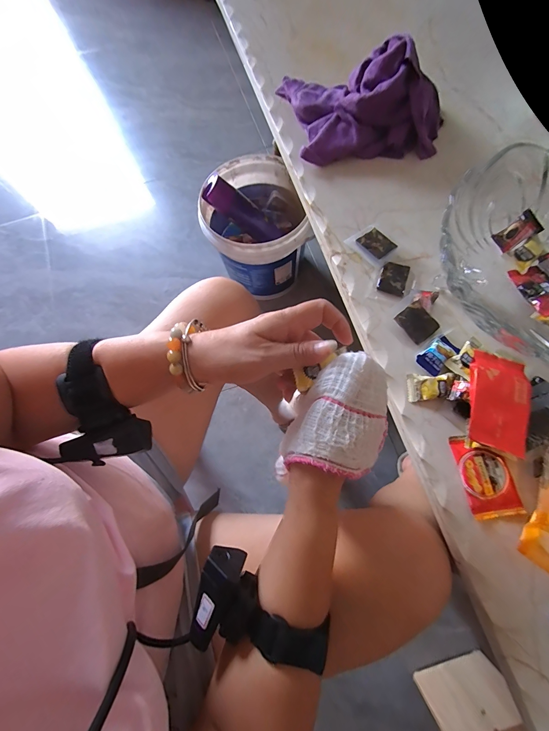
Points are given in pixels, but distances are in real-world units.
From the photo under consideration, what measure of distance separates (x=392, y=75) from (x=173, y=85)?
1127 millimetres

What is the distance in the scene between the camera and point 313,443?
0.229 meters

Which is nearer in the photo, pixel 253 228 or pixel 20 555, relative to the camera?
pixel 20 555

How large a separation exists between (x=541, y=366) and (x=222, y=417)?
0.638 metres

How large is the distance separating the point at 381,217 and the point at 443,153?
0.460ft

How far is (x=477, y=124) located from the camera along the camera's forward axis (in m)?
0.446

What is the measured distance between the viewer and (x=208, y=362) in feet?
0.764

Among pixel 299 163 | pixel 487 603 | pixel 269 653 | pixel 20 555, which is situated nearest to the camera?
pixel 20 555

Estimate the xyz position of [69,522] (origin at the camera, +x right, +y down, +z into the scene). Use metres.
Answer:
(-0.116, 0.089, 0.173)

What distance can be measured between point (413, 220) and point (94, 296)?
0.880 meters

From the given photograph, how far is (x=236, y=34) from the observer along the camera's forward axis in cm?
52.1

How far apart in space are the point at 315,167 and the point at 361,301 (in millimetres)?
214

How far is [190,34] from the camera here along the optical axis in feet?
3.842

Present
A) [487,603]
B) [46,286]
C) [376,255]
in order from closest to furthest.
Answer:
[487,603] → [376,255] → [46,286]

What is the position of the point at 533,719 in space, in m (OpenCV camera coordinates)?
(0.218, 0.298, 0.259)

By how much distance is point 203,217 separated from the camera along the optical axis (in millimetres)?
725

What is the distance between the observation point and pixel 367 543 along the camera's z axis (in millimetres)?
286

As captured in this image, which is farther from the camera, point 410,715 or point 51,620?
point 410,715

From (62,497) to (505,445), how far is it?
360 mm

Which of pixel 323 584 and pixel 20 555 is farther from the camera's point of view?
pixel 323 584

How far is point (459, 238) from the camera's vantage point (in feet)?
1.132

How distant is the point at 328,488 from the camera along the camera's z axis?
0.771 ft

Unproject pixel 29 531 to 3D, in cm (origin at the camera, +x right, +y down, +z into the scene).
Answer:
(-12.2, 8.3, 15.4)
